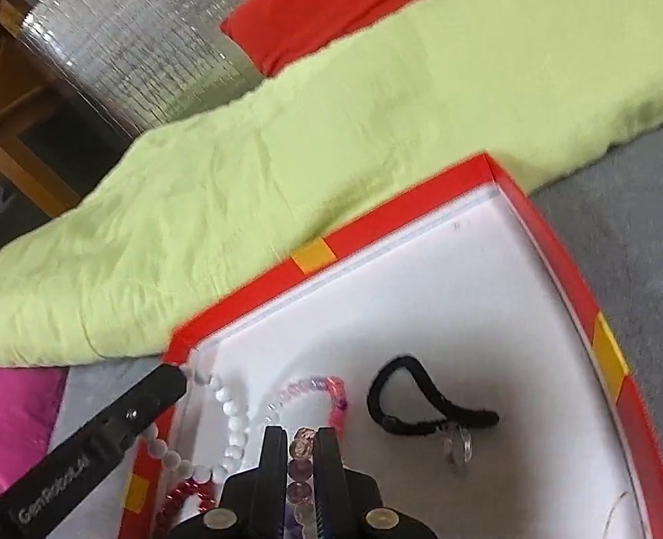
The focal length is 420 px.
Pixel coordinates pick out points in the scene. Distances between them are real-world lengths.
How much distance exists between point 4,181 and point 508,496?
1010 mm

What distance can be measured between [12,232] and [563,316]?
1.093 meters

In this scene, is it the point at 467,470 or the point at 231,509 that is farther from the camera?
the point at 467,470

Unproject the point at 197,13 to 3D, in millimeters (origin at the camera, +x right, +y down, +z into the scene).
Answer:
(-250, -525, 685)

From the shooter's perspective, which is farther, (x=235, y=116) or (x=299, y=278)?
(x=235, y=116)

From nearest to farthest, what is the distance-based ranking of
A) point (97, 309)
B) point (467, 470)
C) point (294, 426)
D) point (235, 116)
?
point (467, 470) → point (294, 426) → point (97, 309) → point (235, 116)

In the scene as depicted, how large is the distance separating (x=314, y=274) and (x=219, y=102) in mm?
713

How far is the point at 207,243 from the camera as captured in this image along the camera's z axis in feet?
0.996

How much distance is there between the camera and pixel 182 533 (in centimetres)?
6.5

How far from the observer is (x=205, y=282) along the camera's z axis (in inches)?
11.71

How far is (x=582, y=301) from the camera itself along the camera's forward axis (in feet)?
0.440

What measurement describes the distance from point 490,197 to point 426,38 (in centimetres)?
14.5

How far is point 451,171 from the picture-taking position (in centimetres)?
22.4

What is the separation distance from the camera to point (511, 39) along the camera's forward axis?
228 mm

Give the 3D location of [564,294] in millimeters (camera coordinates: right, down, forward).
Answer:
(100, 7, 158)

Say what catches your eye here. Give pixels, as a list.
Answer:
- black hair tie [423, 415]
- pink bracelet [307, 394]

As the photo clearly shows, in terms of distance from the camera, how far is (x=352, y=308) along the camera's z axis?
0.787 ft

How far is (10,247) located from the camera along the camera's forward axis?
44.2 cm
